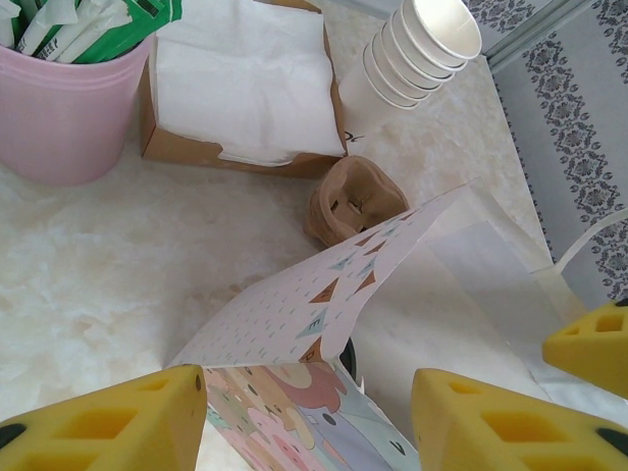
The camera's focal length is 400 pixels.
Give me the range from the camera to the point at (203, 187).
0.403 m
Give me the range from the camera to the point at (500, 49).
0.841 m
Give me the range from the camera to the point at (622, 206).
0.690 m
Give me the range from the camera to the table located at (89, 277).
0.324 m
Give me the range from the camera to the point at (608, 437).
0.062 m
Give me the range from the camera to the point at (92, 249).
0.332 m
